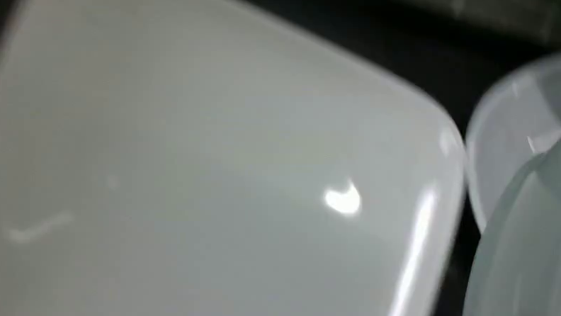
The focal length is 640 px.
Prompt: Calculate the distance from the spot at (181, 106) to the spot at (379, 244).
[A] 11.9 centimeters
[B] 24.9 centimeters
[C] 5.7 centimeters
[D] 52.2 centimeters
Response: A

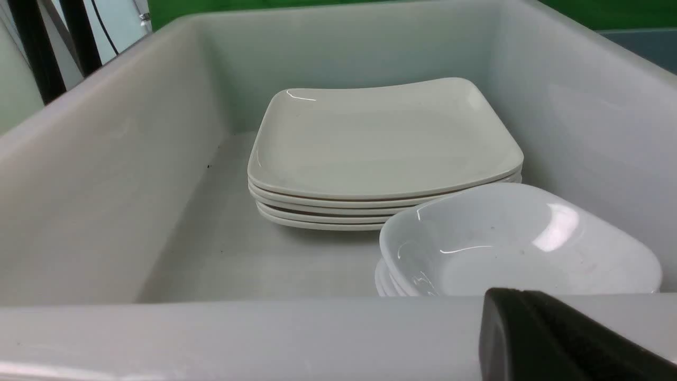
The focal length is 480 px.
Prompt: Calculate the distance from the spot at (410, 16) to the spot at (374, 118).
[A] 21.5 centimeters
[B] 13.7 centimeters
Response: B

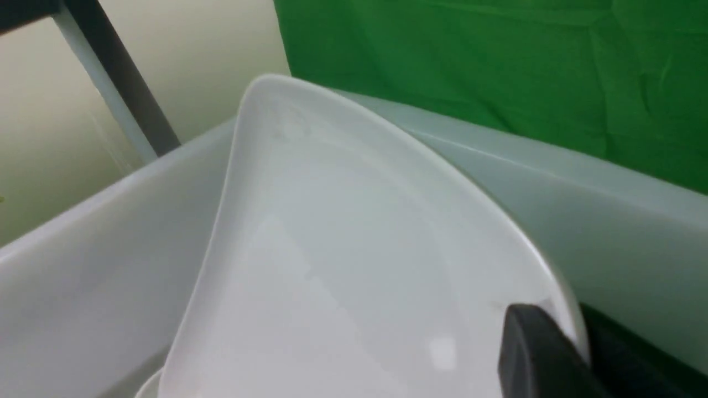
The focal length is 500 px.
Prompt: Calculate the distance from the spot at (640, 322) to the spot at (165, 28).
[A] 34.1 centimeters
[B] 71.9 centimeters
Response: B

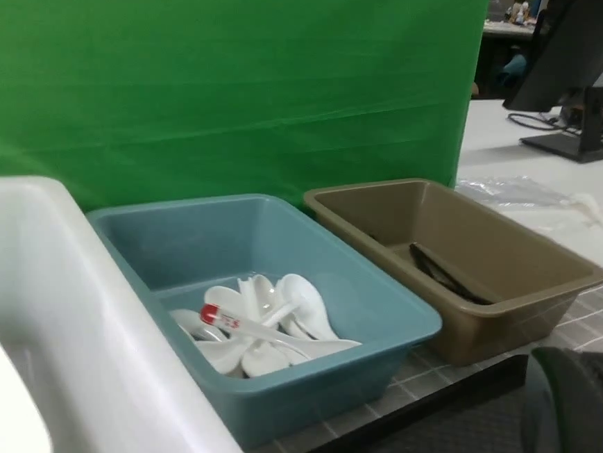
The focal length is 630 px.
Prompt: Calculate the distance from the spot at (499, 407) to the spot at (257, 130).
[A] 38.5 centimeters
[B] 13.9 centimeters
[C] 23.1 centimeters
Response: A

